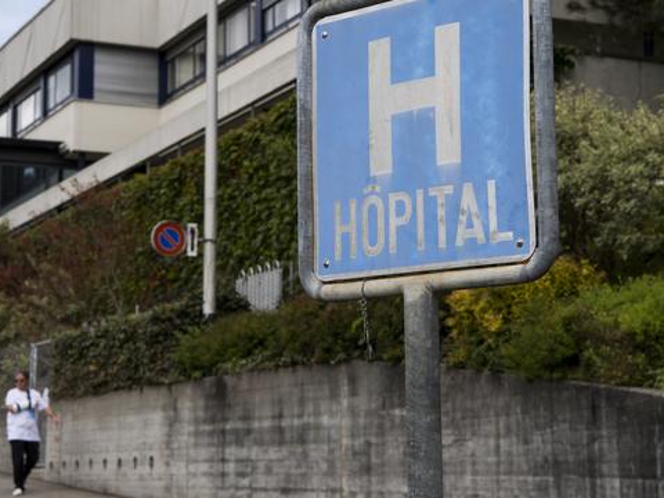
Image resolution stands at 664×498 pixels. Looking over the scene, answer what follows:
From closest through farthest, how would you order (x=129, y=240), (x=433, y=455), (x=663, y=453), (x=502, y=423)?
(x=433, y=455) → (x=663, y=453) → (x=502, y=423) → (x=129, y=240)

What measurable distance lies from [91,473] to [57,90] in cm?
2227

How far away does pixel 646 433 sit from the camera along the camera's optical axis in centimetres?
1032

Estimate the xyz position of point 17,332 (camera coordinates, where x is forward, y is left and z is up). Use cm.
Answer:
(2746, 645, -172)

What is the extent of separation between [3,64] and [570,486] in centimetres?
3732

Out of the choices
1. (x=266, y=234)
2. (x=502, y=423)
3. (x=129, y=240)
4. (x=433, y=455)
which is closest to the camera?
(x=433, y=455)

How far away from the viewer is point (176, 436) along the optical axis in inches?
692

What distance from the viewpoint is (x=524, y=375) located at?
38.9ft

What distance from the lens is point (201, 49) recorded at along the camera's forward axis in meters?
35.7

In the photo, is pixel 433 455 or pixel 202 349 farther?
pixel 202 349

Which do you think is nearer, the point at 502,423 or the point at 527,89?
the point at 527,89

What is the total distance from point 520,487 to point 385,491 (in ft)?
7.71

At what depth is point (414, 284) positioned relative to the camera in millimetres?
3206

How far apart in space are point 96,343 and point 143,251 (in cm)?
721

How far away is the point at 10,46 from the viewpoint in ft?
147

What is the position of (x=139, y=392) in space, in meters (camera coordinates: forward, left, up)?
(18.69, 2.70, -2.00)

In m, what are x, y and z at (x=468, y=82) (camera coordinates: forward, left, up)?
(3.21, -0.33, 0.40)

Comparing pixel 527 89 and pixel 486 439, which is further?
pixel 486 439

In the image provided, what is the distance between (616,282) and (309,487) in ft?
13.5

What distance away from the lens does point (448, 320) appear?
13.6 m

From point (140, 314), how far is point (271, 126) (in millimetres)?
4933

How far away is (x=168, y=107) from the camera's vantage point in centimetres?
3765

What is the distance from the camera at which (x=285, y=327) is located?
16106 mm
